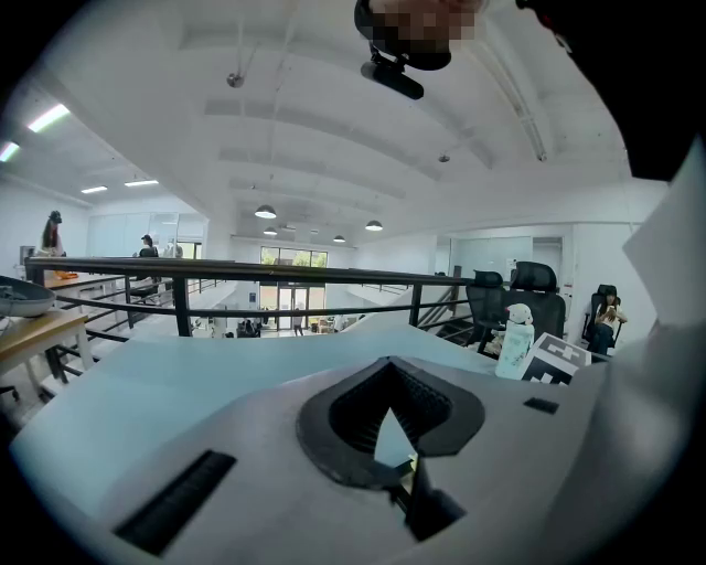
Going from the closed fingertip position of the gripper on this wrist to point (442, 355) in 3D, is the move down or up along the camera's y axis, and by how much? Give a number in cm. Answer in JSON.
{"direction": "down", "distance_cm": 23.9}

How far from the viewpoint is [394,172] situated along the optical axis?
4199mm

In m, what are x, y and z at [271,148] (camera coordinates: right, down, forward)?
(-1.943, -3.192, 3.272)

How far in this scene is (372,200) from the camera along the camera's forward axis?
227.53 inches

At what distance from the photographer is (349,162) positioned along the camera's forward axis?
393.6cm

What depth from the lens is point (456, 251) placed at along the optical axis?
5160 millimetres

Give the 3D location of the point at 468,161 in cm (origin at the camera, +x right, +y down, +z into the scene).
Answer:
(297.0, -287.3, 309.8)

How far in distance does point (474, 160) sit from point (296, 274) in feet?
16.024

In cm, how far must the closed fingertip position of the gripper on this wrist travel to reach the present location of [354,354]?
47.8

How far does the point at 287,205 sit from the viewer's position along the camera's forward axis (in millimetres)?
5911

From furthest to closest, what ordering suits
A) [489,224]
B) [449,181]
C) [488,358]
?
[449,181] > [489,224] > [488,358]

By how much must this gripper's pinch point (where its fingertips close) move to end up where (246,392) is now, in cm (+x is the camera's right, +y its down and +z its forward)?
(-24.1, 21.0, 17.9)

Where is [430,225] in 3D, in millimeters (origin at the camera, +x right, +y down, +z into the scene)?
(2501, -1560, 4668)

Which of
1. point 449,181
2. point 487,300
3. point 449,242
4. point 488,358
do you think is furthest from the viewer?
point 449,242

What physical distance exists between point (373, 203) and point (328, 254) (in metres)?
2.785

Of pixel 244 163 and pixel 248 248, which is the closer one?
pixel 244 163

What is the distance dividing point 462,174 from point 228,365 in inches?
224.34

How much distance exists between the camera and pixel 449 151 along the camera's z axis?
2987 mm

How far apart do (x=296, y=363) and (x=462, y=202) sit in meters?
5.296

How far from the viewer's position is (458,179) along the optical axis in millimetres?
3815

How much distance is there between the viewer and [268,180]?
4490 millimetres

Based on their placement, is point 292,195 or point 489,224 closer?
point 489,224

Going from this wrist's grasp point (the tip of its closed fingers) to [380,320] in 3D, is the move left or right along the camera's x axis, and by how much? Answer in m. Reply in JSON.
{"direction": "right", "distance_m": 0.484}

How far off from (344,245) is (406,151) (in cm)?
447.3

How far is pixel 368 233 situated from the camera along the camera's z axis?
22.012ft

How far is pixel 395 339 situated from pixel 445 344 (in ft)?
0.709

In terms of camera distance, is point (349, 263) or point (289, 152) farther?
point (349, 263)
